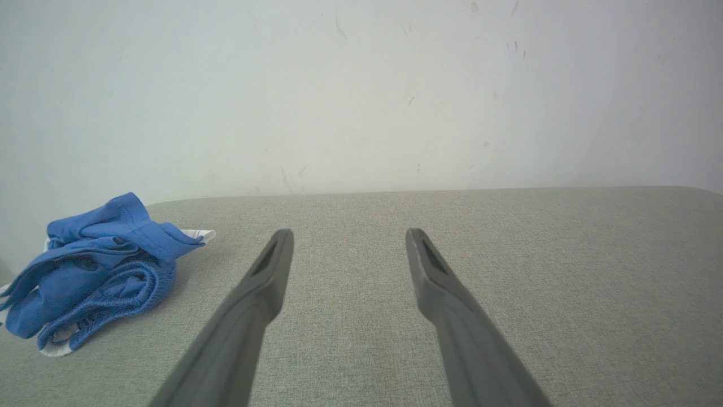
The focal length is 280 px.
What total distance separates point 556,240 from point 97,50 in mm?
721

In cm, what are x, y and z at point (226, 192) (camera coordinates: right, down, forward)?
(-27.9, -5.1, 57.1)

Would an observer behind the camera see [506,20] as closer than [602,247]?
No

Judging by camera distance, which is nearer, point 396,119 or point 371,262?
point 371,262

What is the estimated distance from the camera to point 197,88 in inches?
17.89

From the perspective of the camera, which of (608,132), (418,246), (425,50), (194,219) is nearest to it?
(418,246)

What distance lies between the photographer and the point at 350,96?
0.474 m

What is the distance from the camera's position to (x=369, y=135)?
0.516m

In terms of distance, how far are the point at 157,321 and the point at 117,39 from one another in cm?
44.7

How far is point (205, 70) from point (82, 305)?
380 millimetres

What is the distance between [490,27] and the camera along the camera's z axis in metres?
0.421

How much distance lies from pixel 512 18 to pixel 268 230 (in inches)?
19.10

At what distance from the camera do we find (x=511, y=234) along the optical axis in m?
0.341

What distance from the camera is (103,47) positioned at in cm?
40.9

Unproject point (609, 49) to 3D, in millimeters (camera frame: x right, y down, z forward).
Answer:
(421, -284, 441)

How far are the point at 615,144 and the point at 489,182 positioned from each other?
0.860 feet

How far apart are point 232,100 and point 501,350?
53.1cm

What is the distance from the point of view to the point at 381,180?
1.876 feet

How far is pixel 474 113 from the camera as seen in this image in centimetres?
49.8

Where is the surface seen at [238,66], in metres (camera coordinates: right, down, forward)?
(-0.198, -0.243, 0.438)

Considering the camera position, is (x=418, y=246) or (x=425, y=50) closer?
(x=418, y=246)

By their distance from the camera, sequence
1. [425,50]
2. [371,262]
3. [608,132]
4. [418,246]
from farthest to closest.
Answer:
[608,132] → [425,50] → [371,262] → [418,246]

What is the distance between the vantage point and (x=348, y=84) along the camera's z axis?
0.462 metres
